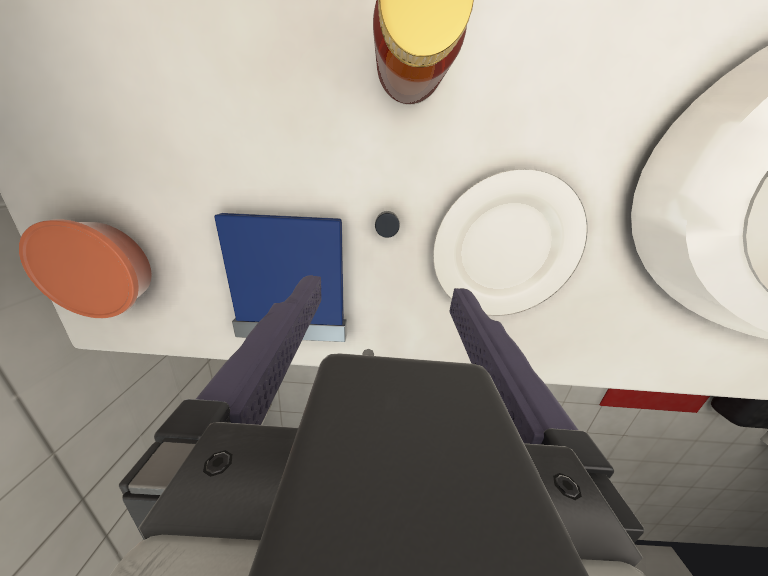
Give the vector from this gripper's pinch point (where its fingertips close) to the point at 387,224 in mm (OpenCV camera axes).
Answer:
(3, -85, 176)

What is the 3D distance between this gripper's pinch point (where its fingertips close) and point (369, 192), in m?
0.218

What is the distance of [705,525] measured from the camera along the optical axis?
222.0cm

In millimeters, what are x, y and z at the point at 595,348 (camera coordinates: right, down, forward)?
(346, 99, 443)

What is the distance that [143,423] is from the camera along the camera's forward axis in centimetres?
72.6

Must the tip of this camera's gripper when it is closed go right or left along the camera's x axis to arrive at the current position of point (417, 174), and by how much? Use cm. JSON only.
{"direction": "right", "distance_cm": 4.0}

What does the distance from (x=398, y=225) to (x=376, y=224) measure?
0.028 metres

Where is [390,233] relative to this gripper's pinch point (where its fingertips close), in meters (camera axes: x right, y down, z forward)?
(0.007, -0.074, 0.180)

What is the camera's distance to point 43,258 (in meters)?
0.340

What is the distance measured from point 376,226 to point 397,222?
1.07 inches

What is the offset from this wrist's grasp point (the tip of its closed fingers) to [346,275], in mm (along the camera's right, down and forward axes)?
(-56, -22, 225)

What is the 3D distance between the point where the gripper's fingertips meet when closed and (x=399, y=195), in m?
0.217

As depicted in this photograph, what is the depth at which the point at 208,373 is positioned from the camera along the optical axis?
1001 mm

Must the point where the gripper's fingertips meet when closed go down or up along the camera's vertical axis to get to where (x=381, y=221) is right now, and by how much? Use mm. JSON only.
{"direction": "up", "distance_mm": 88}

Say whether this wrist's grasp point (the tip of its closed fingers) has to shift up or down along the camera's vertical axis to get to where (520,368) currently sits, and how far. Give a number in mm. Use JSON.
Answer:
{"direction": "down", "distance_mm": 26}

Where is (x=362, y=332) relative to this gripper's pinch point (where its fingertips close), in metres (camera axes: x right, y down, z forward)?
(-0.036, 0.068, 0.265)

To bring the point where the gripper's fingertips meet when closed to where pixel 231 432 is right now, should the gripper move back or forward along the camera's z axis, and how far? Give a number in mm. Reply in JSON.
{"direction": "back", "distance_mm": 112}

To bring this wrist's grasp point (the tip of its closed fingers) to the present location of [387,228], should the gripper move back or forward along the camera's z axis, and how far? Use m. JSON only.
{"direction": "forward", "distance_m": 0.178}

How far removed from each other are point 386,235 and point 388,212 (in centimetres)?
2.9

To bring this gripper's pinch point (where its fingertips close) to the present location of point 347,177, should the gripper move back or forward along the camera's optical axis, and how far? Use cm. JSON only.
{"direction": "forward", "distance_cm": 17.0}
